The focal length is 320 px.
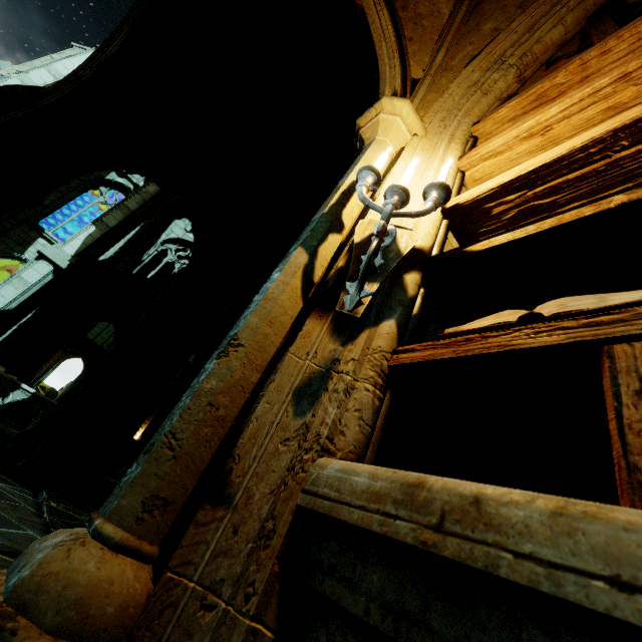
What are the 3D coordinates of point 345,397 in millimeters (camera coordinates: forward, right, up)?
(1136, 87, -272)

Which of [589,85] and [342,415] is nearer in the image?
[342,415]

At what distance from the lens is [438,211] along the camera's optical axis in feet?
6.00

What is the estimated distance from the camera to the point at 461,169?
218cm

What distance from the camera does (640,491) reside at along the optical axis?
22.5 inches

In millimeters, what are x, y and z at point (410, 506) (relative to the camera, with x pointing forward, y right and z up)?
(682, 191, -393)

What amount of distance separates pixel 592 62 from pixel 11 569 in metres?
3.48

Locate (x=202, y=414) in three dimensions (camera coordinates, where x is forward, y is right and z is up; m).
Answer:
(1.05, -0.39, -0.31)

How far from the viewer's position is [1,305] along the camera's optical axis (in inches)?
415

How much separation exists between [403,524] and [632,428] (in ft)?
1.62

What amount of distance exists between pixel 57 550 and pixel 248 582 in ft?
1.54

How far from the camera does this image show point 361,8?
2902 mm

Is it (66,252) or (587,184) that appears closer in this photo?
(587,184)

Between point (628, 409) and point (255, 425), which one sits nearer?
point (628, 409)

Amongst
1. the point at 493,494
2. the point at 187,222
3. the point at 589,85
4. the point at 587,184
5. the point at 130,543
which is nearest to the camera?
the point at 493,494

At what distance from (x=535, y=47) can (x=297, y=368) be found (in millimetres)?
3355

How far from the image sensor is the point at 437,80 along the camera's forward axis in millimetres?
2865

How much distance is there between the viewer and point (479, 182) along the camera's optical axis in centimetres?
220

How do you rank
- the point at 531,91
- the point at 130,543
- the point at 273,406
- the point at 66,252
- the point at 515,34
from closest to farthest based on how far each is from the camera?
the point at 130,543 → the point at 273,406 → the point at 531,91 → the point at 515,34 → the point at 66,252

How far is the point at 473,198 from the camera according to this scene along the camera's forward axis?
1.70 metres

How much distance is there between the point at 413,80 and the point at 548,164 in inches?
80.9

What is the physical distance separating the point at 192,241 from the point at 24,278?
11.2 m

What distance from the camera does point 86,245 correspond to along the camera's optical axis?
12.8m
